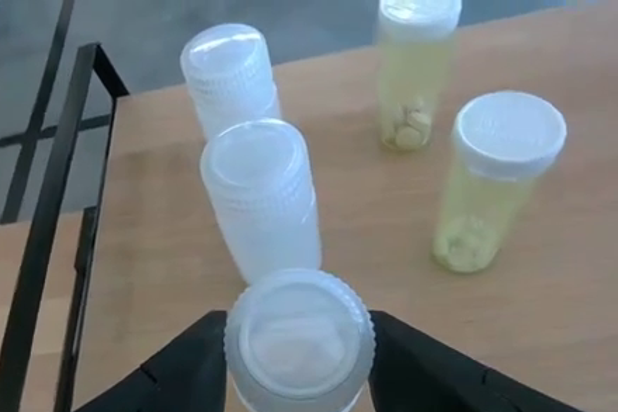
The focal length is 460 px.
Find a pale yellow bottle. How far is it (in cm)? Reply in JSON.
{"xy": [509, 134], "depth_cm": 11.9}
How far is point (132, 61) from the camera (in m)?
2.022
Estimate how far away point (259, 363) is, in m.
0.093
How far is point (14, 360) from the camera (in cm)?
14.3
